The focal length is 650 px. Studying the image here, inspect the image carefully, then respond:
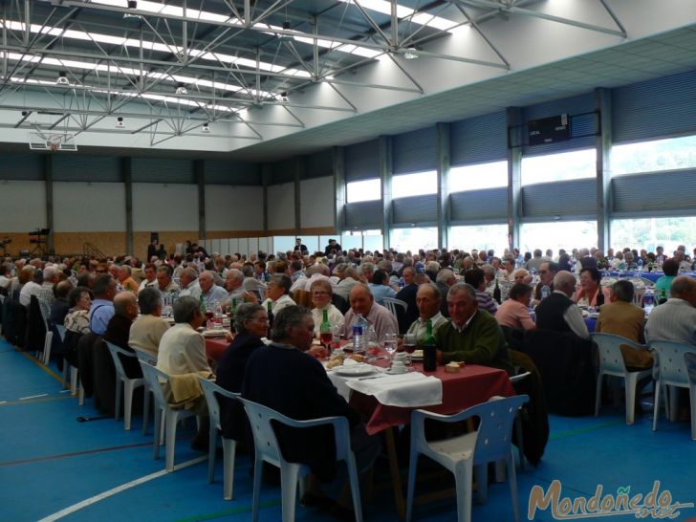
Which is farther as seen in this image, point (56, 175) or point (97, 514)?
point (56, 175)

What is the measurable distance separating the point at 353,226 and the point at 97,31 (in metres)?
12.3

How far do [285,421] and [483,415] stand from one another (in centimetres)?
94

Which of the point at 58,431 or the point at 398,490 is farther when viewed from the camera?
the point at 58,431

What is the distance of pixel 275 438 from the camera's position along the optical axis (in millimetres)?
3215

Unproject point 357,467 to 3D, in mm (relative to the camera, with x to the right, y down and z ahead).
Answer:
(49, 1104, 3498)

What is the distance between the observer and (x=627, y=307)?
566 centimetres

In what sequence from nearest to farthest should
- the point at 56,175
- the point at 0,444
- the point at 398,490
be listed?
the point at 398,490, the point at 0,444, the point at 56,175

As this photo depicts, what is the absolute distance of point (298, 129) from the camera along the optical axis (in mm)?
21516

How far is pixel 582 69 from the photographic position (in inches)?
553

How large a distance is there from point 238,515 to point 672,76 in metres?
15.1

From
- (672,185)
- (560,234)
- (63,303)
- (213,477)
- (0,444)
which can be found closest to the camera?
(213,477)

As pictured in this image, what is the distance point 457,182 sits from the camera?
69.0 ft

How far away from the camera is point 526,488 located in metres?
4.10

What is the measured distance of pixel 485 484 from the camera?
388 centimetres

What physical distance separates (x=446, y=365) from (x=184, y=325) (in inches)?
75.2

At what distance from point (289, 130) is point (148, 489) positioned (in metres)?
18.7

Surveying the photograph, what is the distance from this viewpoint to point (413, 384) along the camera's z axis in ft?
11.5

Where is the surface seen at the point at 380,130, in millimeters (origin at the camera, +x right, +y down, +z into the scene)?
(1069, -4354, 21781)

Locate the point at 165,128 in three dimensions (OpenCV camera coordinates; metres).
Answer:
(-6.67, -4.85, 23.89)

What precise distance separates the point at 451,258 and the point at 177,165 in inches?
706

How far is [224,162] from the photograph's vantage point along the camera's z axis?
1163 inches

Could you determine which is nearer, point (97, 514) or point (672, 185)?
point (97, 514)
